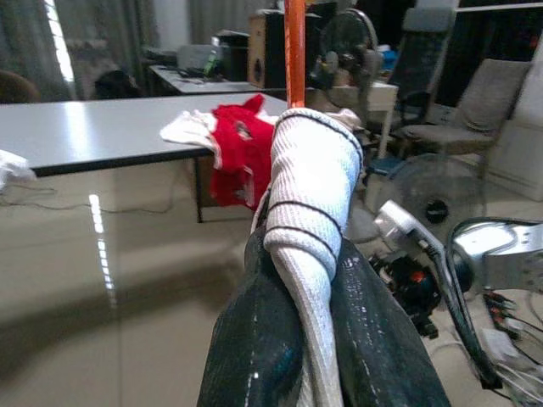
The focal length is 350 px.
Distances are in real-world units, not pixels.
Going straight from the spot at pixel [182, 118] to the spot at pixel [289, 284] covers 951 mm.
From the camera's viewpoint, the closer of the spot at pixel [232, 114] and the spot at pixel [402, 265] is the spot at pixel [402, 265].
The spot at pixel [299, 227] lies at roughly 64 mm from the camera.
